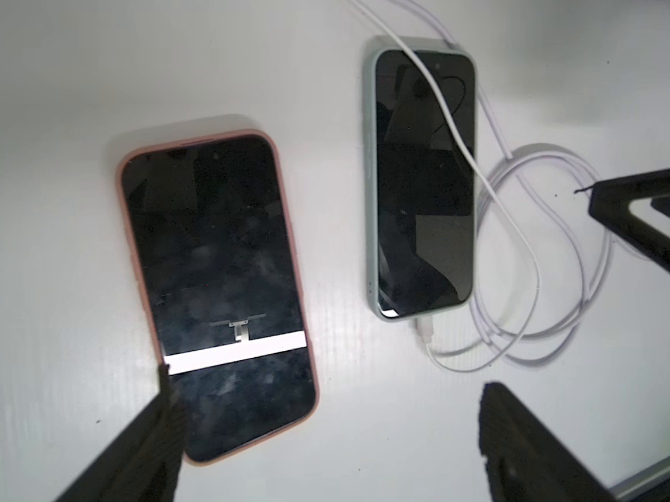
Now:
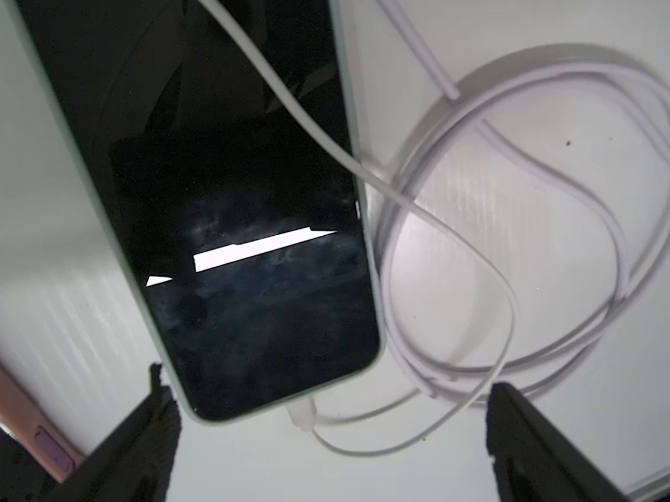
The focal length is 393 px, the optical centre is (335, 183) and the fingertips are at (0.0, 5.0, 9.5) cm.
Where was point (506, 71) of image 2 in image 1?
[529, 150]
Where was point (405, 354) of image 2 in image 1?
[479, 305]
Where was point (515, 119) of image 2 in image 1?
[533, 176]
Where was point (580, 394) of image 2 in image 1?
[567, 374]
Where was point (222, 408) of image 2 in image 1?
[393, 308]
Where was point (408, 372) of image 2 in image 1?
[478, 325]
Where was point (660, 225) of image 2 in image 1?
[602, 254]
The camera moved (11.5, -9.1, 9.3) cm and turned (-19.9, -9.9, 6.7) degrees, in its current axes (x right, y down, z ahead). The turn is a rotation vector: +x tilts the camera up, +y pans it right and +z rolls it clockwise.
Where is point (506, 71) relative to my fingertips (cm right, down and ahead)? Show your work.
Same point in image 1: (529, 150)
Lens distortion: small
Corrected for the turn = (529, 150) rotated by (19.9, 9.9, -6.7) degrees = (637, -45)
Shift in x = 637 - 506 = 131 px
Pixels from centre = 637 - 335 = 302 px
Depth = (focal length * move right - pixels from centre * move ahead) / shift = (393 * 11.5 - 302 * 9.3) / 131 = (4519.5 - 2808.6) / 131 = 1710.9 / 131 = 13.1 cm
Right of the camera ~ 5.7 cm
Down from the camera ~ -3.5 cm
From the fingertips = (right, down, depth) - fingertips = (5.7, -3.5, 13.1) - (0.0, 5.0, 9.5) = (5.7, -8.5, 3.6) cm
Would the fingertips close on that exact spot? no
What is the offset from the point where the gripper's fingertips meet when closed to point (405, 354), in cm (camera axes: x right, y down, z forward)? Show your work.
Same point in image 1: (479, 305)
Lens distortion: small
Corrected for the turn = (479, 305) rotated by (19.9, 9.9, -6.7) degrees = (561, 147)
Shift in y = 147 - 354 = -207 px
Pixels from centre = 147 - 183 = -36 px
Depth = (focal length * move down - pixels from centre * move ahead) / shift = (393 * (-9.1) - (-36) * 9.3) / (-207) = (-3576.3 - (-334.8)) / (-207) = -3241.5 / (-207) = 15.7 cm
Right of the camera ~ 2.8 cm
Down from the camera ~ 6.4 cm
From the fingertips = (right, down, depth) - fingertips = (2.8, 6.4, 15.7) - (0.0, 5.0, 9.5) = (2.8, 1.4, 6.2) cm
Would the fingertips close on that exact spot? no
